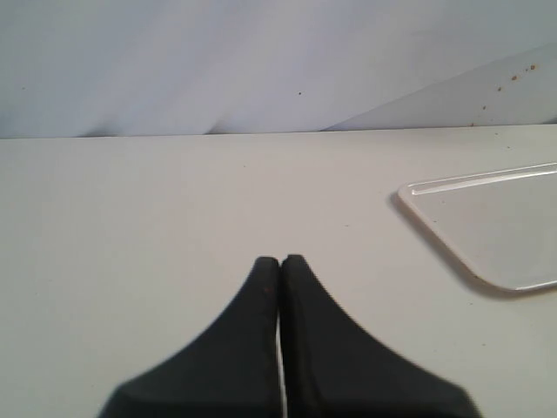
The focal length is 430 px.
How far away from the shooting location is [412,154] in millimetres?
621

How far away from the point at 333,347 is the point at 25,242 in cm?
46.6

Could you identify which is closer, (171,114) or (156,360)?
(156,360)

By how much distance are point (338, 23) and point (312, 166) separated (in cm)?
20.7

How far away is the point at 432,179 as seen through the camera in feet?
1.825

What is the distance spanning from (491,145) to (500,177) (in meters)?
0.109

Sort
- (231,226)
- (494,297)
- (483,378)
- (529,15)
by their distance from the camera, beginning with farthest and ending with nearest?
1. (529,15)
2. (231,226)
3. (494,297)
4. (483,378)

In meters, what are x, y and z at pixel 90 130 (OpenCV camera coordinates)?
(-0.295, -0.094, 0.681)

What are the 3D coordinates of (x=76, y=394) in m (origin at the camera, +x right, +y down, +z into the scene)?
(-0.140, 0.142, 0.301)

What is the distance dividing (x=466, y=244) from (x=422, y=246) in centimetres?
4.6

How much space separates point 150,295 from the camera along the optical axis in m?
0.383

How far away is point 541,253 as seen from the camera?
42.3 centimetres

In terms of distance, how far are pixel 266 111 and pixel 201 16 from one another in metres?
0.166

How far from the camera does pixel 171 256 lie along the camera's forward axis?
429 mm

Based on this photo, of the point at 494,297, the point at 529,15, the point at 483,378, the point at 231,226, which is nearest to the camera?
the point at 483,378

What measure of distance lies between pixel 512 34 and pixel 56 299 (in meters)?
0.672

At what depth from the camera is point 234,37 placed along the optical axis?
0.613 metres

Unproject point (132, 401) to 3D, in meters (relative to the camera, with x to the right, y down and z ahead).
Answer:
(-0.019, 0.028, 0.058)

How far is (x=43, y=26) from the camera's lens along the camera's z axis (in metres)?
0.589

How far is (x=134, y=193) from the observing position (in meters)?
0.538

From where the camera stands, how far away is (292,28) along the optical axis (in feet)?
2.000

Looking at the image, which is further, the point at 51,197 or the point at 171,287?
the point at 51,197

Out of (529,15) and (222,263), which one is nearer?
(222,263)
